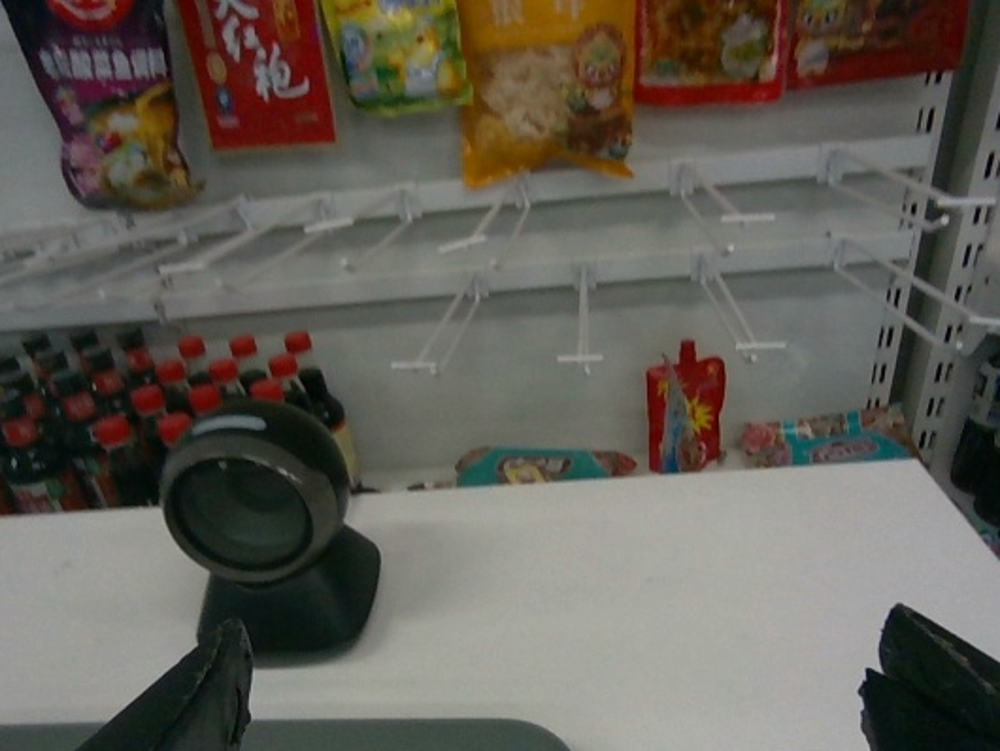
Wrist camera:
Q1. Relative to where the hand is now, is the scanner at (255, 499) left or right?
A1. Left.

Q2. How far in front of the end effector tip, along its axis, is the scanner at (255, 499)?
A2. Roughly 24.3 centimeters.

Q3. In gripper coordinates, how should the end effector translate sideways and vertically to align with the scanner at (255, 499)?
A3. Left: 12.9 centimeters, down: 13.7 centimeters.

